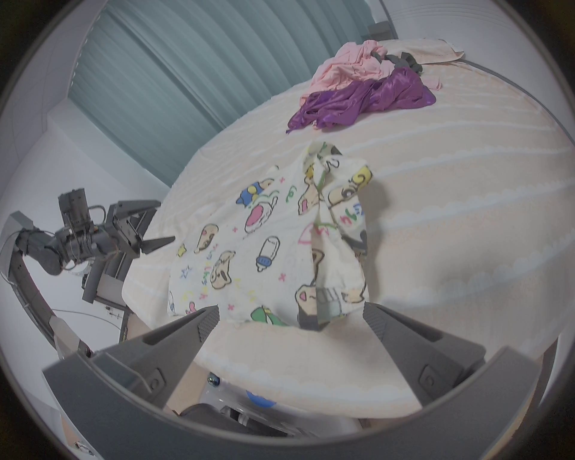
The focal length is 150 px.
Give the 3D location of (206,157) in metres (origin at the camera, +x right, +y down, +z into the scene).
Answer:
(-0.486, -0.442, 0.819)

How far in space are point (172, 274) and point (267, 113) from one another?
0.783 metres

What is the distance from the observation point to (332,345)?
0.373 ft

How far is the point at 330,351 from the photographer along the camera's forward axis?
11.2 cm

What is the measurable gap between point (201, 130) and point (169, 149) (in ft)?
2.004

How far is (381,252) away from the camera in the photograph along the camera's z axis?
0.435 feet

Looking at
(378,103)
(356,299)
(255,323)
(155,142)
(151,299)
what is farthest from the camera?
(155,142)

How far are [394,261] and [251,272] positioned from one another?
0.451 feet

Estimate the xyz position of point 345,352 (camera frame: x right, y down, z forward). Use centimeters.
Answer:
(4.9, 10.2, 10.6)

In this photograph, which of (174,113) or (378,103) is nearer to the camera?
(378,103)

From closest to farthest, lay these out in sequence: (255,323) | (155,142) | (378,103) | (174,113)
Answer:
(255,323) < (378,103) < (174,113) < (155,142)

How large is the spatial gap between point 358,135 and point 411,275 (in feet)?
0.799

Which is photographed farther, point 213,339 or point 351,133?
point 351,133

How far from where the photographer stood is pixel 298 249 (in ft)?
0.433

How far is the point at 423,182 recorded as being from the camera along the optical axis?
0.139m

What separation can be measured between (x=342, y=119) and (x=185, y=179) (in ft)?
3.017

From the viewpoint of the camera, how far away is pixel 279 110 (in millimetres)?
583

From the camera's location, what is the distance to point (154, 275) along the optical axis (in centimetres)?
38.2

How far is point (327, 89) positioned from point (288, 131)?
0.585ft

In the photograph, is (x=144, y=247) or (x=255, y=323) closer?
(x=255, y=323)

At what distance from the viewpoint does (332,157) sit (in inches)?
6.13

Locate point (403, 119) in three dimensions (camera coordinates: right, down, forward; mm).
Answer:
(208, -199, 200)

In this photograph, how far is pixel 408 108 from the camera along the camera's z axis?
0.205 m
